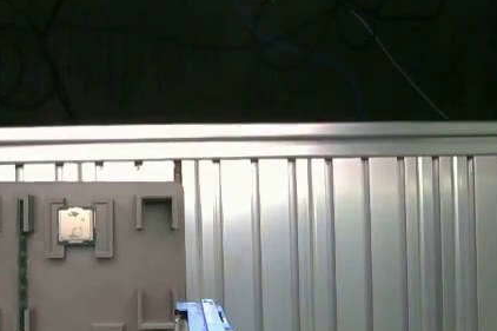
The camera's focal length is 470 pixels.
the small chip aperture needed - 1.3 in
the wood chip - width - no wood chip in this image
